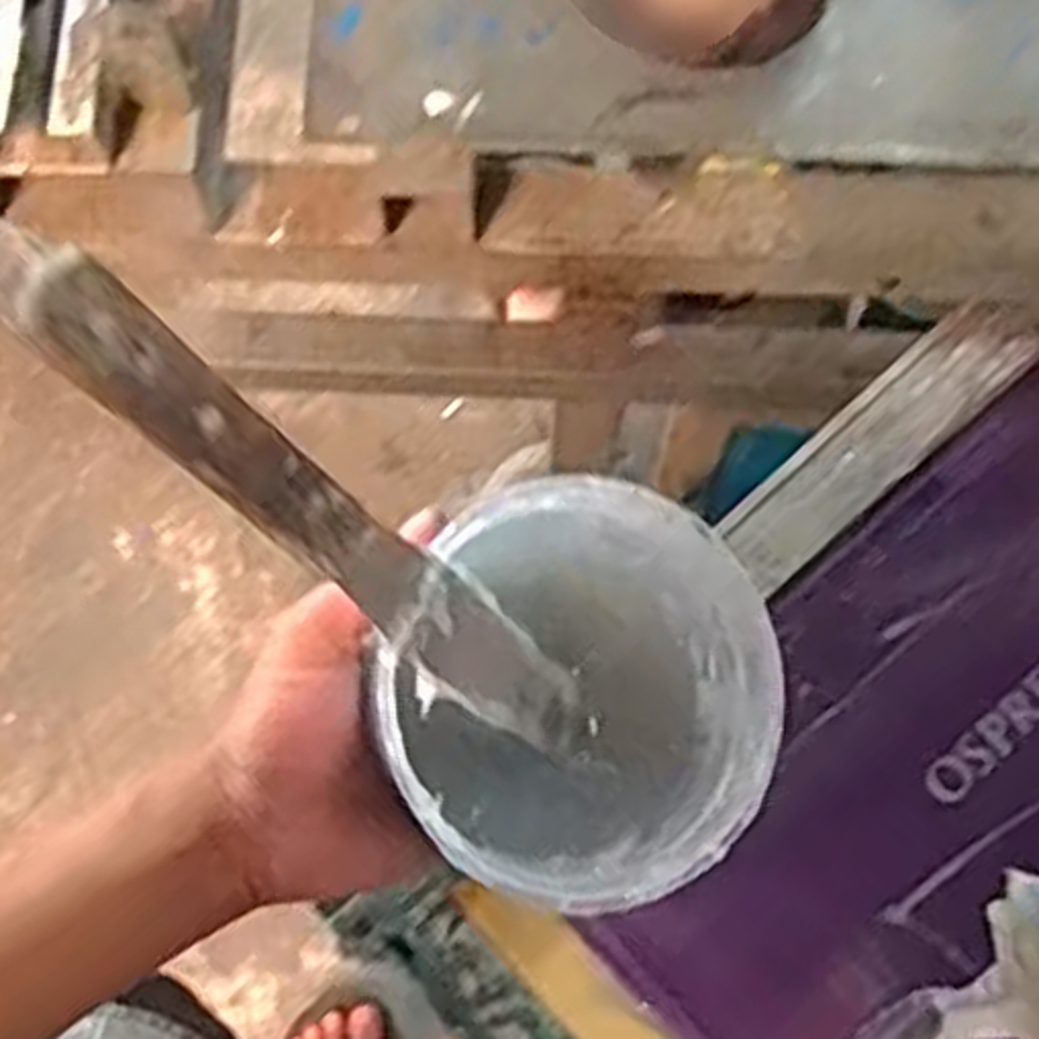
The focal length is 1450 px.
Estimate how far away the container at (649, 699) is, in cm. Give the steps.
Edges: (574, 475), (574, 916)
Physical size ≈ 14.8 cm
Size in pixels = 916 - 475 = 441 px
Depth = focal length · physical size / size in pixels = 1450 · 14.8 / 441 = 48.7 cm
